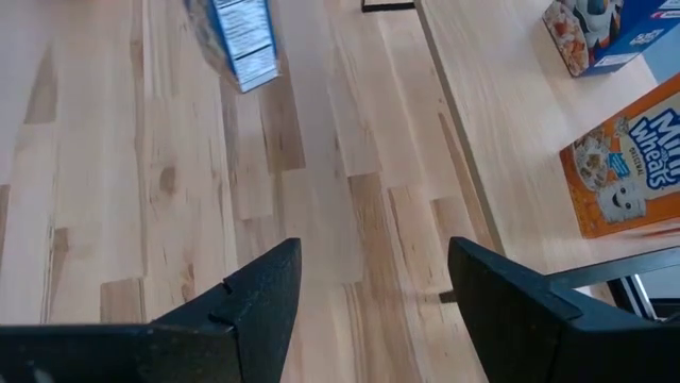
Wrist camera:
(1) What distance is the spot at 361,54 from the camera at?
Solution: Its depth is about 46.6 cm.
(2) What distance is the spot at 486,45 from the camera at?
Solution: Its depth is about 30.1 cm.
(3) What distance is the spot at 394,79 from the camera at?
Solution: Its depth is about 45.9 cm.
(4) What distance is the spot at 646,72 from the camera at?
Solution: Its depth is about 30.9 cm.
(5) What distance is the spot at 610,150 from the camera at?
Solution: Its depth is about 22.4 cm.
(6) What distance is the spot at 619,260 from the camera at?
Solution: Its depth is about 21.8 cm.
